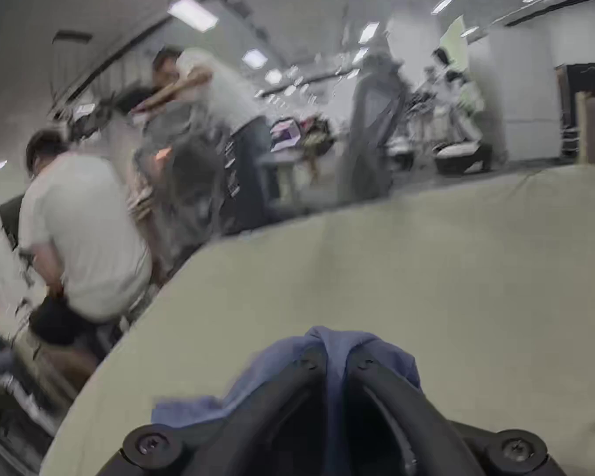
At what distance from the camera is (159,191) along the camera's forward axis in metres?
1.12

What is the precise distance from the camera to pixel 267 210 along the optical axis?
4.278 feet

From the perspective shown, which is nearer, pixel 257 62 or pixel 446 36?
pixel 446 36

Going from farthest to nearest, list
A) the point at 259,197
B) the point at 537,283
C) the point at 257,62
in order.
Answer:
the point at 257,62 → the point at 259,197 → the point at 537,283

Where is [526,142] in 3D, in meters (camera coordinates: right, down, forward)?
(2.743, -1.218, 2.009)

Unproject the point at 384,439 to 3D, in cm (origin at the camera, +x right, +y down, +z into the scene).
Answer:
(2.5, 6.5, 5.9)

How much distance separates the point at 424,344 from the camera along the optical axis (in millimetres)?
317

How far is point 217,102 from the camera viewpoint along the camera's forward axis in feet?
3.71

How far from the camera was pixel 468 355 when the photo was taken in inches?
10.43

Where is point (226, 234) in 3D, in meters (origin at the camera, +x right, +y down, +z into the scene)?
(-0.390, -0.022, 1.337)

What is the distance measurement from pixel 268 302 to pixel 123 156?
731.7 centimetres

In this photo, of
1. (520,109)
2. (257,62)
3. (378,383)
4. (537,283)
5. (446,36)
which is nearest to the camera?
(378,383)

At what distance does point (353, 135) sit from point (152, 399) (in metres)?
1.07

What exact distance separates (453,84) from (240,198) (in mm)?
2531

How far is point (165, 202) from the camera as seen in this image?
3.825ft

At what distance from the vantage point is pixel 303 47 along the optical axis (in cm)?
616.1

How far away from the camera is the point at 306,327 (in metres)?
0.45

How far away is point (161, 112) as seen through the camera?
979 millimetres

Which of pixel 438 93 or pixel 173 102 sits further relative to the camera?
pixel 438 93

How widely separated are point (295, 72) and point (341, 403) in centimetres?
826.9

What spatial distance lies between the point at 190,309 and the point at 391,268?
0.54m

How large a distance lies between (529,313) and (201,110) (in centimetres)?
138.8

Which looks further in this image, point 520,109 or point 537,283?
point 520,109
